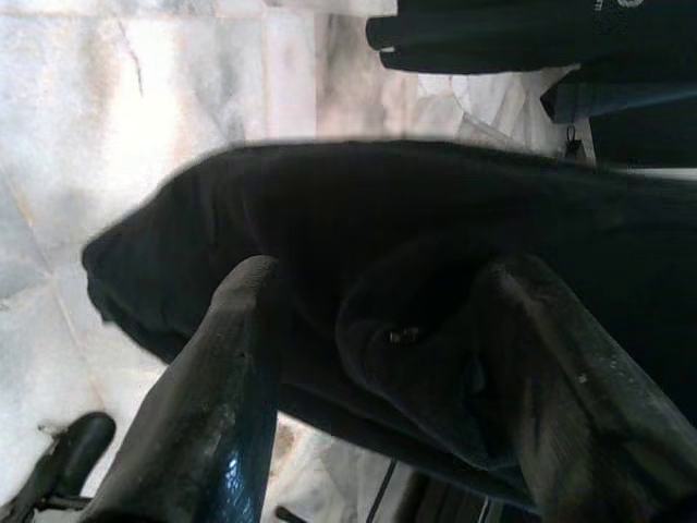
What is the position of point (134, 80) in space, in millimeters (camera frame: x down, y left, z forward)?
(-258, 299, 601)

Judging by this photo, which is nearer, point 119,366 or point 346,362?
point 346,362

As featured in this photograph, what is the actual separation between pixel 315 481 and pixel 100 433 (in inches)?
21.57

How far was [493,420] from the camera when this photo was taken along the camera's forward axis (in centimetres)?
8.5

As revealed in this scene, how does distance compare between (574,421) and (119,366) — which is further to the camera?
(119,366)

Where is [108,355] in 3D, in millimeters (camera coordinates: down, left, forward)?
(132, 350, 629)

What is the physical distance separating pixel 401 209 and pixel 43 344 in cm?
62.6

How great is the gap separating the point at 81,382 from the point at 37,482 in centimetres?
12.5

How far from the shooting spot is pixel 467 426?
8.7 cm

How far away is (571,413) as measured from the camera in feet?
0.20

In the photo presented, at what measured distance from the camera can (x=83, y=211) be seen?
588 mm

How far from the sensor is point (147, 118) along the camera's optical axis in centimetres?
62.3

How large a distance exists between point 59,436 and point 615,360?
710mm

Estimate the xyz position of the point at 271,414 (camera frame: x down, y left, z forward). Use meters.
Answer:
(0.025, 0.013, 0.074)

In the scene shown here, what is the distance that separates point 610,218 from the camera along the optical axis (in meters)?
0.09

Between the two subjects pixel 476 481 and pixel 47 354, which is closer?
pixel 476 481

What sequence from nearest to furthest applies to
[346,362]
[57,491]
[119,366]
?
[346,362], [57,491], [119,366]

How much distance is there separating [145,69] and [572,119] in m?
0.58

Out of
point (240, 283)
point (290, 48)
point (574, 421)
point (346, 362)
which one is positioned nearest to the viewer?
point (574, 421)

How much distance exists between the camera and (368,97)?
0.94 metres

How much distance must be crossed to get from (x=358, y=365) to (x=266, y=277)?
0.119 feet

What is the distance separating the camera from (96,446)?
60.1 centimetres

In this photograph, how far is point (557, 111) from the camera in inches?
21.98
